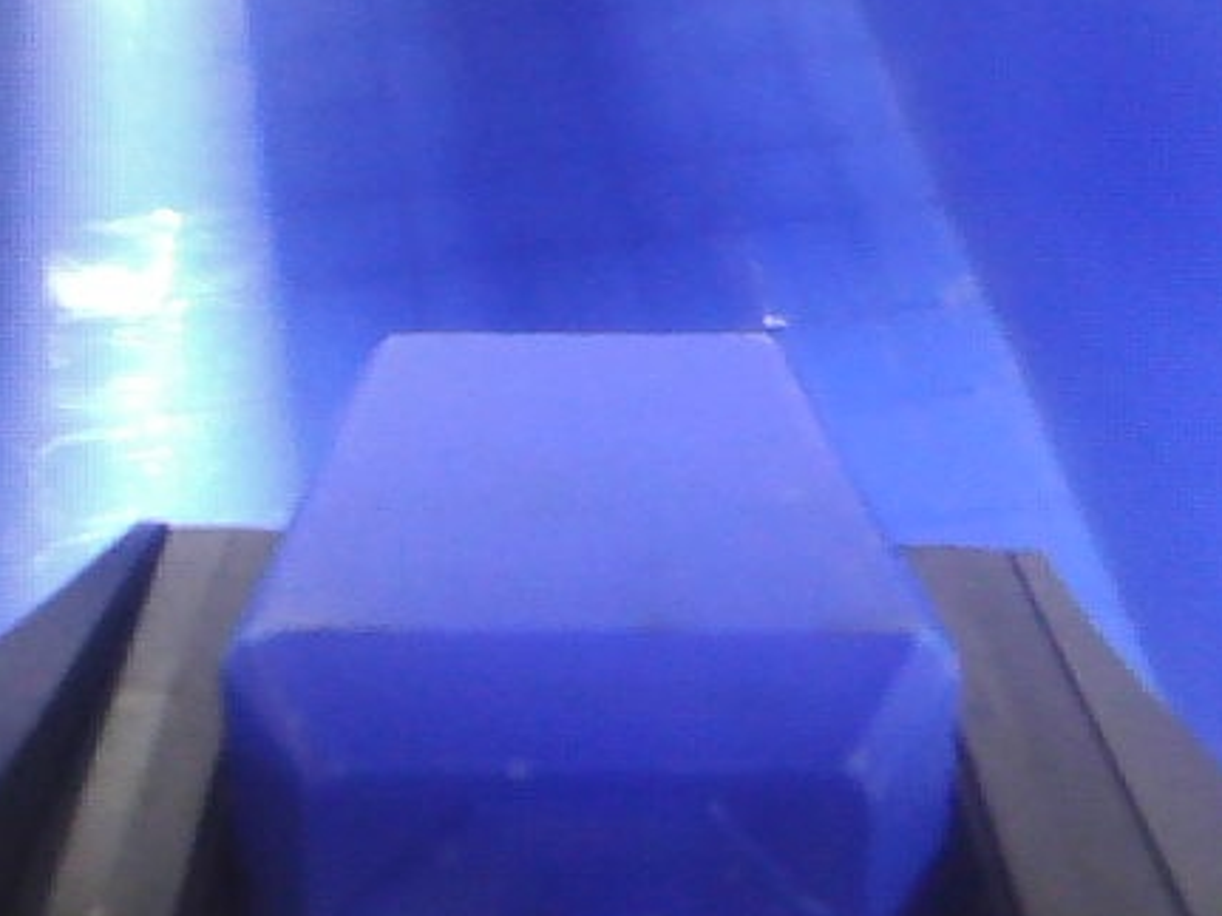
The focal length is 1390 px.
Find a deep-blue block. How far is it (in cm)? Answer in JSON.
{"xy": [591, 673], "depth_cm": 7.5}
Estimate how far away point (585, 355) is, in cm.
11.3
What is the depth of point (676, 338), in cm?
11.5
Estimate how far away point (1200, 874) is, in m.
0.072
